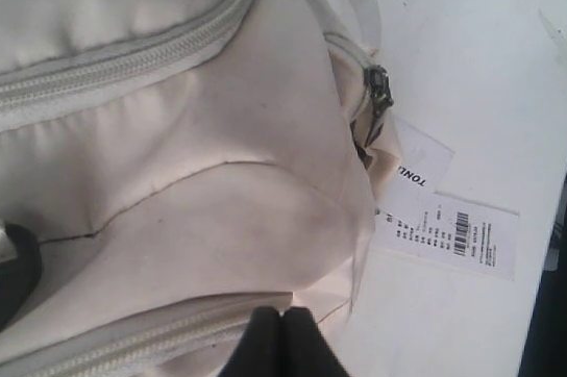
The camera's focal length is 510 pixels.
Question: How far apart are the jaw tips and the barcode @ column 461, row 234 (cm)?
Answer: About 26.4 cm straight-line.

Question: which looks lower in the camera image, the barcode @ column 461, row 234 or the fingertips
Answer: The fingertips are lower in the camera image.

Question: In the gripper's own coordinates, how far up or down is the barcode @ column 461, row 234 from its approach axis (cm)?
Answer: Move the gripper 6.9 cm down.

